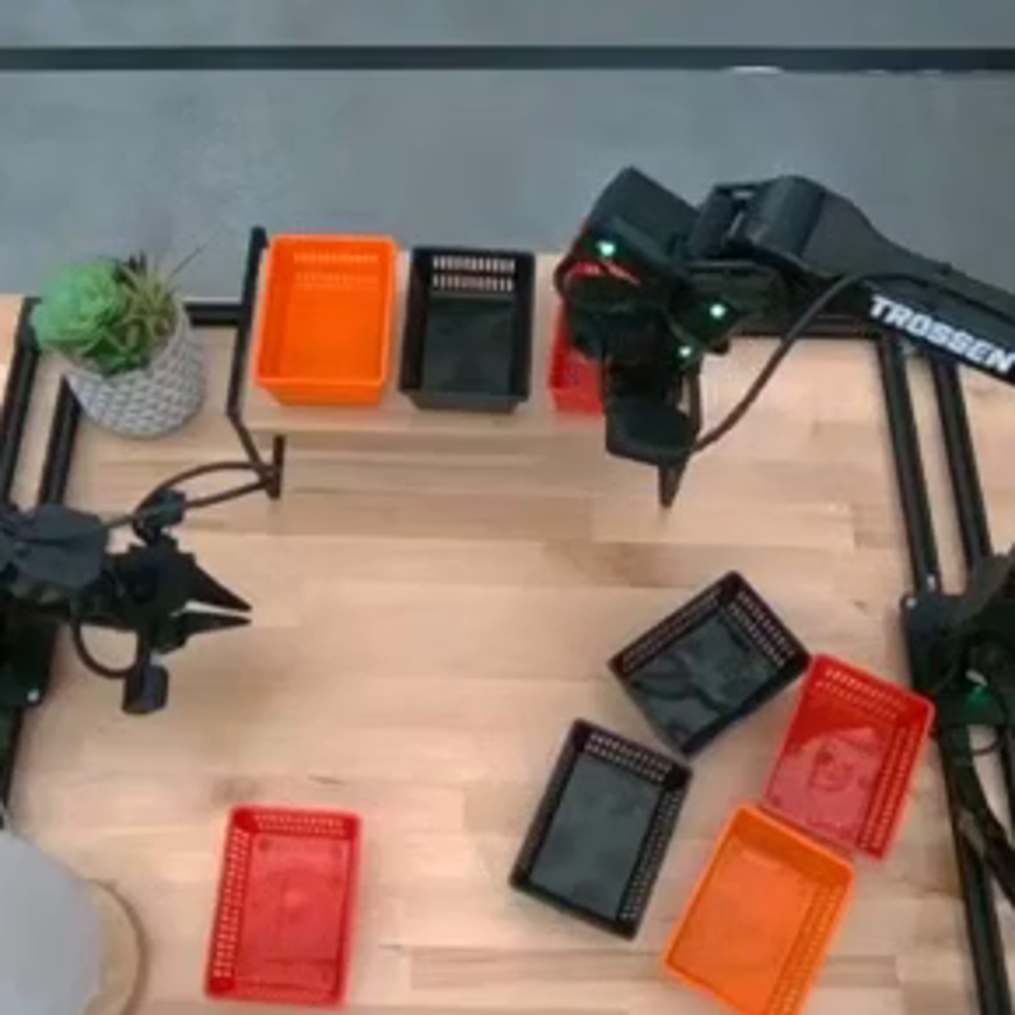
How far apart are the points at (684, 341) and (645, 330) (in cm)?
2.9
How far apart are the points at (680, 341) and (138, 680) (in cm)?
48.3
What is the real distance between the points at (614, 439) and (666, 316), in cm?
9.4
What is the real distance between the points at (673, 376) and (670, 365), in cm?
2.3
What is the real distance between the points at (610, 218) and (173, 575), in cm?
41.5
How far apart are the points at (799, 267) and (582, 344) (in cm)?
17.1
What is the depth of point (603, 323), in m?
0.797
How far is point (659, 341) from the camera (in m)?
0.797
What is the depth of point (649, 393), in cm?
82.6
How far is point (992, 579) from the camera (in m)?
0.915
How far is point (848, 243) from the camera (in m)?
0.672
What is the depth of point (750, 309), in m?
0.732
